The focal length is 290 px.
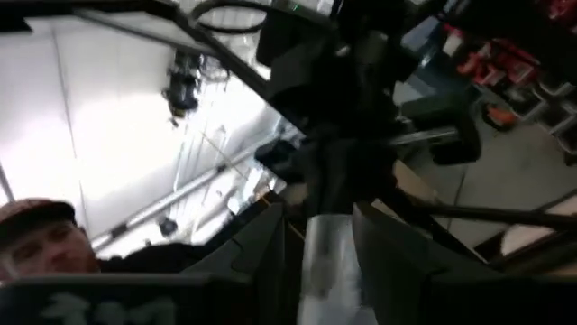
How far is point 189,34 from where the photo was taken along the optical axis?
73.0 cm

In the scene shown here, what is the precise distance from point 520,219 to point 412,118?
18.44 inches

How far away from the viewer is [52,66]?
193.8 cm

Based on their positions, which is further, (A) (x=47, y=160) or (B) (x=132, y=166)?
(B) (x=132, y=166)

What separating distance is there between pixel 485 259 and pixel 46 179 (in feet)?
9.999

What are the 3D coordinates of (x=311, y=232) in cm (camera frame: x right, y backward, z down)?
(1.3, -17.2, 4.0)

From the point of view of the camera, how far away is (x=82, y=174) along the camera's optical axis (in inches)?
105.92

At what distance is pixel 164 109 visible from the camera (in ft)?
9.950

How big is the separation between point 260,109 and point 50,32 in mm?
2773

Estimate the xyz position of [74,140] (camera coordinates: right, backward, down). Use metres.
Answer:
(-1.793, -2.409, -0.199)

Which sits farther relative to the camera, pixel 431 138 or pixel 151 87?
pixel 151 87

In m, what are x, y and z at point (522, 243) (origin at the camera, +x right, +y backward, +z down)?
(0.478, -0.593, 0.162)

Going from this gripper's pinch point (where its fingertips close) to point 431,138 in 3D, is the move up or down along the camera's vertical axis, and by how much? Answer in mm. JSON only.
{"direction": "up", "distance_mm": 35}

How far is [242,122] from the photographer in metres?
4.225

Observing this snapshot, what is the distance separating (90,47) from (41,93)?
0.458m

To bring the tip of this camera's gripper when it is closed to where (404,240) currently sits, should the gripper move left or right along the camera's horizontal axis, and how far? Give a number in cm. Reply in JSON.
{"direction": "right", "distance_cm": 1.8}

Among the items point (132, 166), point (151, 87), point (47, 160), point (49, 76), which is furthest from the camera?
point (132, 166)

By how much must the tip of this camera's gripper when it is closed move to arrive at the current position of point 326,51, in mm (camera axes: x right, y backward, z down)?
(14, -81, -92)

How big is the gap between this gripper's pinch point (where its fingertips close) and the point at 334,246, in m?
0.055

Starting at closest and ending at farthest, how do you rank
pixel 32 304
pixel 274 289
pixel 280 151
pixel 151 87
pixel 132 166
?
1. pixel 32 304
2. pixel 274 289
3. pixel 280 151
4. pixel 151 87
5. pixel 132 166

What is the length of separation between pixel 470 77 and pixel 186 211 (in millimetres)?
3461

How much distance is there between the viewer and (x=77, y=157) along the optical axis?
2.536m

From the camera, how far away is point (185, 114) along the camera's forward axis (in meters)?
2.956

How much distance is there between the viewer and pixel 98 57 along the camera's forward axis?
84.48 inches

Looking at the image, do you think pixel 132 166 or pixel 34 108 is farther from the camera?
pixel 132 166

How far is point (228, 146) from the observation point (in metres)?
4.150

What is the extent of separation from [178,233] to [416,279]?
421.2 centimetres
